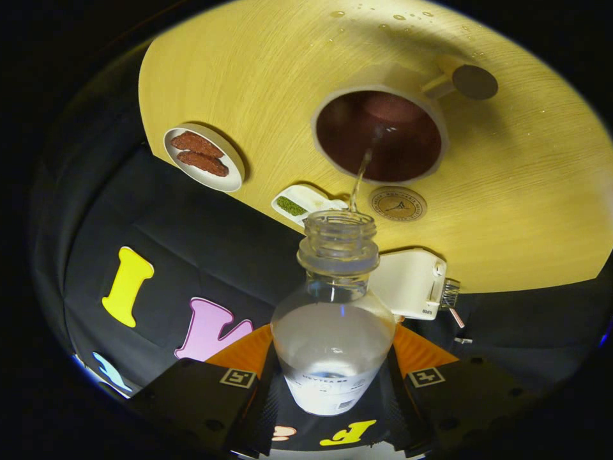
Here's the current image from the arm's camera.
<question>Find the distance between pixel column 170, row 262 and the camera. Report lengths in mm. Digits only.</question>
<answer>553</answer>
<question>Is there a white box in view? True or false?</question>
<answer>true</answer>
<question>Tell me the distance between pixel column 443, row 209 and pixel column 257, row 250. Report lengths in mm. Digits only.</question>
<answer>522</answer>
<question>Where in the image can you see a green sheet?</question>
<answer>no green sheet in view</answer>
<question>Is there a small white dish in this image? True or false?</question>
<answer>true</answer>
